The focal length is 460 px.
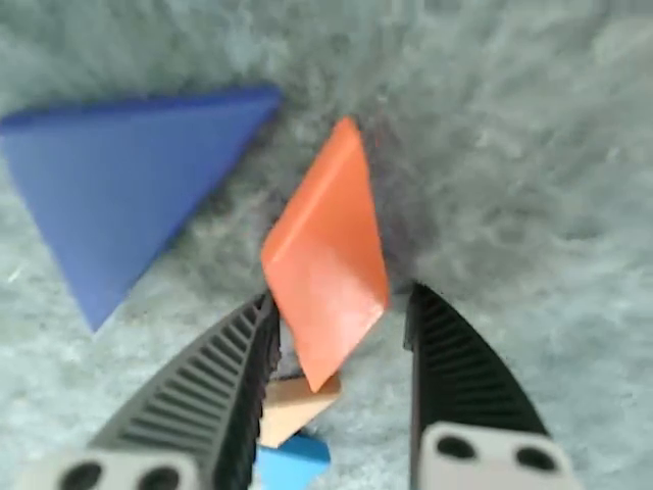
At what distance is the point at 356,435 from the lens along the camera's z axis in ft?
0.52

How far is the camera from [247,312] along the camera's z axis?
4.22 inches

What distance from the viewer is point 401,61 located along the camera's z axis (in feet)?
0.28

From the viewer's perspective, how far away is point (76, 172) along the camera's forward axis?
0.08 m

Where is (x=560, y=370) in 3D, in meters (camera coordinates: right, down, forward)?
(0.079, 0.042, 0.150)

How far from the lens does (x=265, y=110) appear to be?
0.08m

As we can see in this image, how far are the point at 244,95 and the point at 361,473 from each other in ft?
0.50

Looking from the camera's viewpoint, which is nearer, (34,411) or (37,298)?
(37,298)

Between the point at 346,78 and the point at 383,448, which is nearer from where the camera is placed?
the point at 346,78

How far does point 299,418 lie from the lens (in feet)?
0.43

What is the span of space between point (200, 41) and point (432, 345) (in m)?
0.07

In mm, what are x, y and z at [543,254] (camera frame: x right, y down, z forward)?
(58, 4, 118)

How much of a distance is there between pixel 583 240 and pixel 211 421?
9.7 centimetres

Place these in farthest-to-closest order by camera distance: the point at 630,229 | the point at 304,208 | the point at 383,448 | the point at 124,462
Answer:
the point at 383,448
the point at 630,229
the point at 304,208
the point at 124,462

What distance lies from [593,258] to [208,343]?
9.9 centimetres

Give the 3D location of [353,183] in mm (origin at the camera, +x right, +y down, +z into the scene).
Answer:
(7, -11, 89)

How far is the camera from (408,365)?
0.14 m

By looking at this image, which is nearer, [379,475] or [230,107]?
[230,107]

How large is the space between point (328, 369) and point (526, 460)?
0.184ft

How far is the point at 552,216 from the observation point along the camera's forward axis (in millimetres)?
111

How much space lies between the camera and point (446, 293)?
121mm

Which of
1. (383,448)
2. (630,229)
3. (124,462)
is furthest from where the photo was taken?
(383,448)
